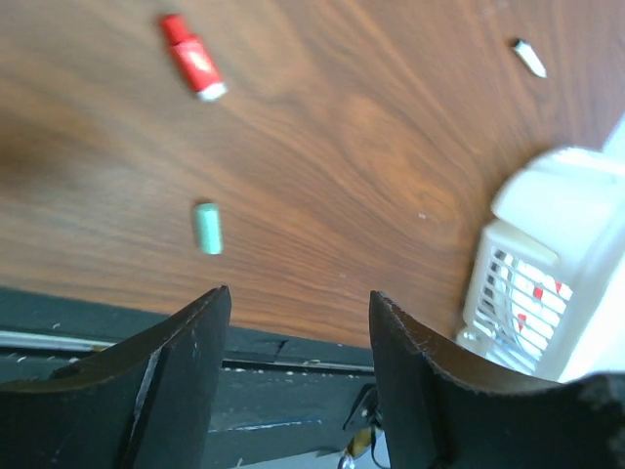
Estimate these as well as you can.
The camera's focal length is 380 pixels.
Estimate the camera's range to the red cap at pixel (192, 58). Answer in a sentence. From the viewpoint of this photo, the red cap at pixel (192, 58) is 17.8 cm away.
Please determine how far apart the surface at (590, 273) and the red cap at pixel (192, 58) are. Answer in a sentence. A string stretched from the surface at (590, 273) to the red cap at pixel (192, 58) would measure 41.7 cm.
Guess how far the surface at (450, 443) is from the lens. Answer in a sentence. The surface at (450, 443) has a depth from the camera of 6.3 cm.
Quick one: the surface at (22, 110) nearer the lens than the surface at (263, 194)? Yes
